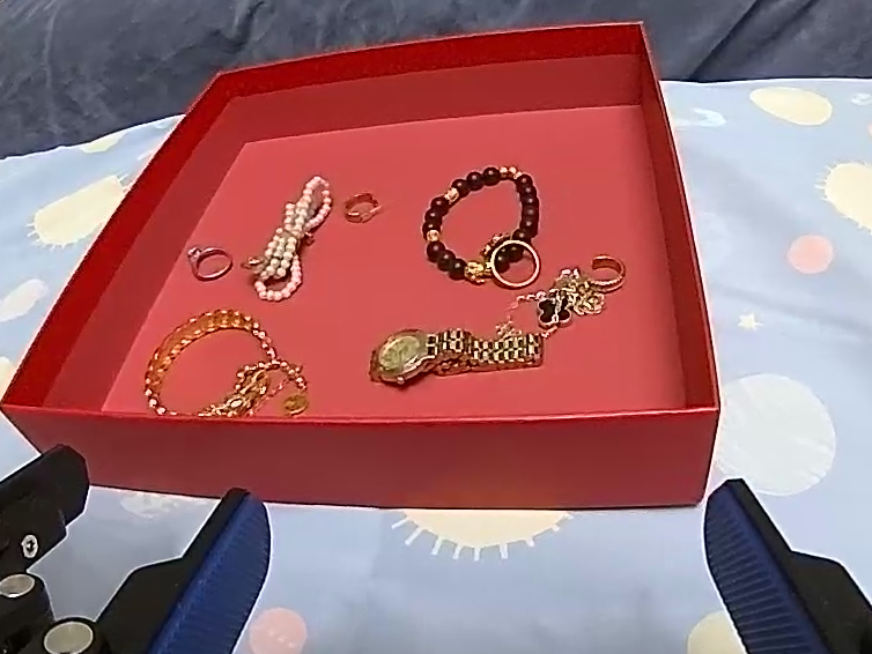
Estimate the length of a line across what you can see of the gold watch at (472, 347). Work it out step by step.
Actual size ~ 6.3 cm
Opposite edges: (371, 362), (542, 337)
Size in the image = sqrt((542 - 371)**2 + (362 - 337)**2) = 173 px
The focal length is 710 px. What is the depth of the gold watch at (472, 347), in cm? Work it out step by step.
Depth = focal length * actual size / size in the image = 710 * 6.3 / 173 = 25.9 cm
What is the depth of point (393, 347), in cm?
26.2
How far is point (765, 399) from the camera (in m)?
0.233
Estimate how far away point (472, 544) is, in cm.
21.0
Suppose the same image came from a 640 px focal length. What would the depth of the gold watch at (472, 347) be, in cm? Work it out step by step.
Depth = focal length * actual size / size in the image = 640 * 6.3 / 173 = 23.3 cm
